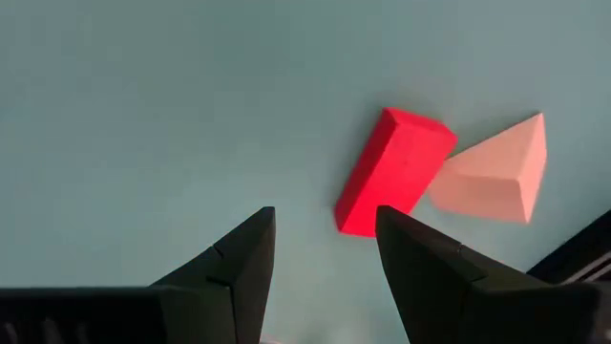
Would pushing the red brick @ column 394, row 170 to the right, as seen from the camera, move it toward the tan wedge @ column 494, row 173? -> yes
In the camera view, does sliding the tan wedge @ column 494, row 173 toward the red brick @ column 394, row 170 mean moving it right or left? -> left
